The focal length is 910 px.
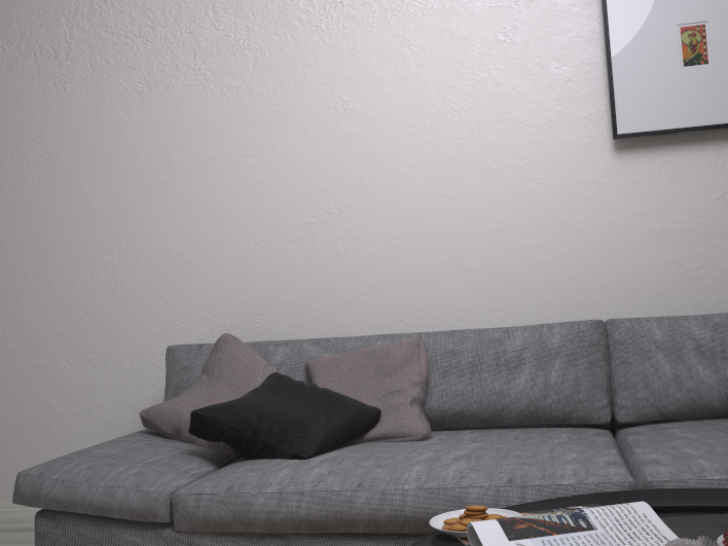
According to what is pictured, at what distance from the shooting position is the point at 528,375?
9.19ft

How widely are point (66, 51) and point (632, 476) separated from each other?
2.63 meters

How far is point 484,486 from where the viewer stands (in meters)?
2.08

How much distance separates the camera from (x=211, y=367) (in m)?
2.94

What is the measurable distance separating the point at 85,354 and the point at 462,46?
1.83 meters

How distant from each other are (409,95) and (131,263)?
123 cm

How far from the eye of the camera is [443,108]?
10.7 ft

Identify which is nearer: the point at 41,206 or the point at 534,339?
the point at 534,339

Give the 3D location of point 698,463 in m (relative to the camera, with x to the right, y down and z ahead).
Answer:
(0.76, 0.43, 2.07)

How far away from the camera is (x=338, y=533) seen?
2143 mm

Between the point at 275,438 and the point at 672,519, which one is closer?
the point at 672,519

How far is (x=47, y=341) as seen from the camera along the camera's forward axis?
11.6 feet

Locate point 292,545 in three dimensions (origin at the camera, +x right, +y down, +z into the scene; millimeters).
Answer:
(-168, 641, 2154)

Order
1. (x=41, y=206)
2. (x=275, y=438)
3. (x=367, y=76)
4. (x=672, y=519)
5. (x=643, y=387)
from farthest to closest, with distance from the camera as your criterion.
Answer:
(x=41, y=206), (x=367, y=76), (x=643, y=387), (x=275, y=438), (x=672, y=519)

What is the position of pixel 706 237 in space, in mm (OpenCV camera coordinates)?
(1162, -122, 3074)

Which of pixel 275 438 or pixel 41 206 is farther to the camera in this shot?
pixel 41 206

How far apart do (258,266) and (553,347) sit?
116 cm

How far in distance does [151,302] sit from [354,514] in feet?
5.34

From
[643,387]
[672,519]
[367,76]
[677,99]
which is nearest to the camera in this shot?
[672,519]

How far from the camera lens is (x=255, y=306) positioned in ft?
11.1

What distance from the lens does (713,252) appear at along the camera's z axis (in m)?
3.07

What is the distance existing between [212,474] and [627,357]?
1.31m

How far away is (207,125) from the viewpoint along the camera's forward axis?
135 inches
